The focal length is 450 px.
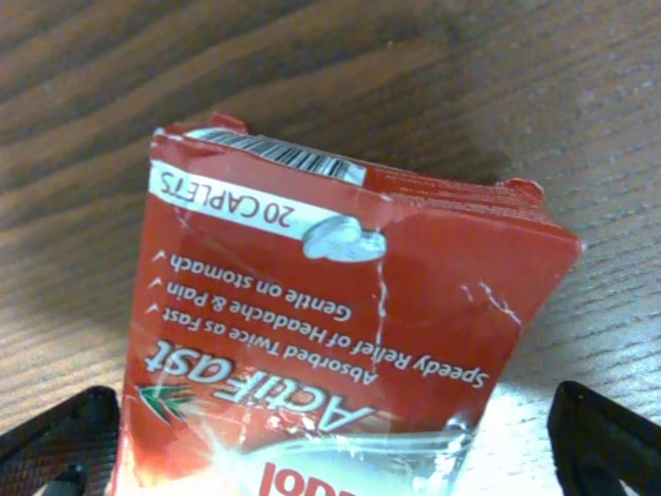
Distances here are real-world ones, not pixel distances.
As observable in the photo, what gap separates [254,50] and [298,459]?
3.40 inches

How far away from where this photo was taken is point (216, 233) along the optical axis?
0.073 metres

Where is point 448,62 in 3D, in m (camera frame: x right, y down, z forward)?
(0.026, -0.040, 0.097)

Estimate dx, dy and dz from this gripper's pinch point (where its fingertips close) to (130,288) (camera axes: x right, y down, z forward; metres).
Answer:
(-0.052, -0.023, 0.026)

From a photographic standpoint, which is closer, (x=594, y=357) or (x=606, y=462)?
(x=606, y=462)

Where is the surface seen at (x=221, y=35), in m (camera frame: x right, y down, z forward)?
(-0.025, -0.048, 0.101)

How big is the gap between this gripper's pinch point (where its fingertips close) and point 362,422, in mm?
19

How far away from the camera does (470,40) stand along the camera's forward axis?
0.096 meters

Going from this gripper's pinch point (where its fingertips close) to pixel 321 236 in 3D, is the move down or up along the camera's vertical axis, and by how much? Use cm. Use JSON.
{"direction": "up", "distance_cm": 3.6}

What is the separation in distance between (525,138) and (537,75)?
13 millimetres

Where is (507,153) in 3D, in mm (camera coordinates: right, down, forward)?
(40, -21, 101)

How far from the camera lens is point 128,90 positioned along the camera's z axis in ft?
0.349

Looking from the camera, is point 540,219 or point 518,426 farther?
point 518,426

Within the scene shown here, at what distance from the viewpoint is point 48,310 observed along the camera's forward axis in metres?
0.126

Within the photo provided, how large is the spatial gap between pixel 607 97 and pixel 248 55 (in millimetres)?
79

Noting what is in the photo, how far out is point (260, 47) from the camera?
0.100 meters

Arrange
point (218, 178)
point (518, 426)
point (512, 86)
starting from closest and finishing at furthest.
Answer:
1. point (218, 178)
2. point (512, 86)
3. point (518, 426)

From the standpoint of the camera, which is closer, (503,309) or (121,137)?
(503,309)

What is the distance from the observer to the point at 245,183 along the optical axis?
0.071 meters

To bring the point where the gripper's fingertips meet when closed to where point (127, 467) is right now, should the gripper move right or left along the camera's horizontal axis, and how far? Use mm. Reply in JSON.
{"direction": "left", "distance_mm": 37}

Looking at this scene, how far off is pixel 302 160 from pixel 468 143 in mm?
46

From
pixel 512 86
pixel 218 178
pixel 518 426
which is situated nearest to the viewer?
pixel 218 178

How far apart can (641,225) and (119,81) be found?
0.126 metres

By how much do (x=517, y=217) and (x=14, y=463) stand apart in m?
0.086

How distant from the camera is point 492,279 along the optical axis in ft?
0.237

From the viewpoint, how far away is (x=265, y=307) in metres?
0.075

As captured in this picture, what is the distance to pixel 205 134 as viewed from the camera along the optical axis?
0.248ft
